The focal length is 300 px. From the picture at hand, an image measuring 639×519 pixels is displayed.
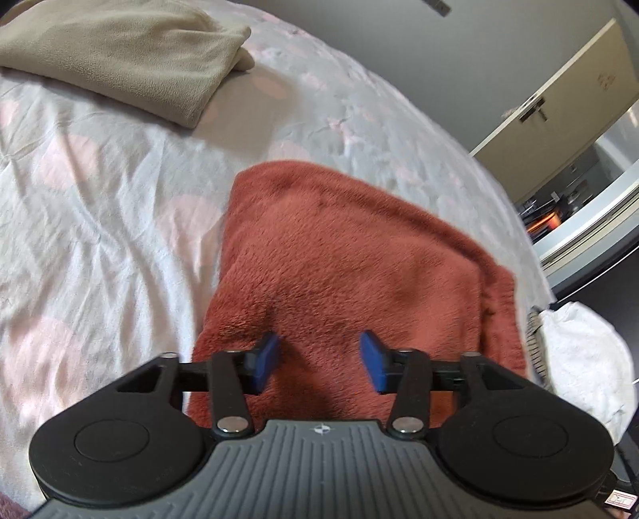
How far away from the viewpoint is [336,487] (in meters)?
0.044

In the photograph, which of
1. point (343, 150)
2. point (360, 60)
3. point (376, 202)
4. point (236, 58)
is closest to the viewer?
point (376, 202)

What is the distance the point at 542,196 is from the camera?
3.419 m

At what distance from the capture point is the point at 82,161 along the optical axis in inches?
7.62

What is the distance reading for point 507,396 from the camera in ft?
0.208

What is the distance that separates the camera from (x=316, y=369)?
159mm

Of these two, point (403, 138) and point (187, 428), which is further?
point (403, 138)

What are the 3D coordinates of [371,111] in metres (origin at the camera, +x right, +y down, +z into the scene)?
(0.121, -0.381, 0.651)

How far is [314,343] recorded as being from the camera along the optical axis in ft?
0.536

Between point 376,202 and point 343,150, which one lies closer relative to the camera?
point 376,202

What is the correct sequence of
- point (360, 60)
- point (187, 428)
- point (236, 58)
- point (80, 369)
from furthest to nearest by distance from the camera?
point (360, 60)
point (236, 58)
point (80, 369)
point (187, 428)

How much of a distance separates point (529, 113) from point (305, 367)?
2167mm

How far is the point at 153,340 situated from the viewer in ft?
0.568

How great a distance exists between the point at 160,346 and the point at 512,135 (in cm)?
220.9

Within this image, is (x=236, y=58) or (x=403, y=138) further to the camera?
(x=403, y=138)

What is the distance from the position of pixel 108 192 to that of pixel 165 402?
0.722ft

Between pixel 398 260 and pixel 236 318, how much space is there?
127 mm

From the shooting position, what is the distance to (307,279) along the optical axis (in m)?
0.176

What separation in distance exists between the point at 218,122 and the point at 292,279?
259 mm

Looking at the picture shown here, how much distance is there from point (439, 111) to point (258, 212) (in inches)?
77.42

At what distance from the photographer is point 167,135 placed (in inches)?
10.51

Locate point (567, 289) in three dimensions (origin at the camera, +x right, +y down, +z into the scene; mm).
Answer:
(1701, 145, 1555)

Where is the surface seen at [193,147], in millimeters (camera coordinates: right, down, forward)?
(-137, -128, 278)
